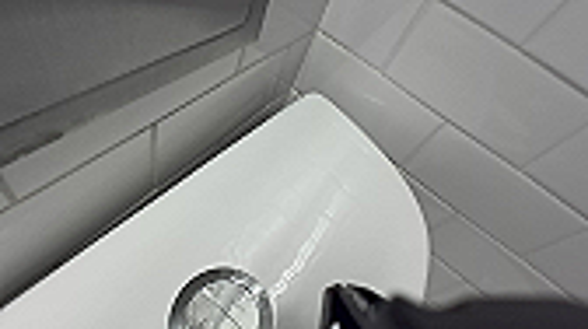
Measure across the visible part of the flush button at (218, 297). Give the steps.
True size ≈ 5.7 cm
Edges: (176, 297), (267, 297)
Size in the image = 267 - 176 = 91 px
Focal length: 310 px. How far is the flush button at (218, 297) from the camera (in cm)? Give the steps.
Distance = focal length * true size / size in the image = 310 * 5.7 / 91 = 19.4 cm
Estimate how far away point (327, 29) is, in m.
0.340
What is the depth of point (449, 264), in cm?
40.0
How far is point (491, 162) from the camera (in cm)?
31.1
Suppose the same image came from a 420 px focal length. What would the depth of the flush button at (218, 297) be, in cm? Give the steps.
Distance = focal length * true size / size in the image = 420 * 5.7 / 91 = 26.3 cm
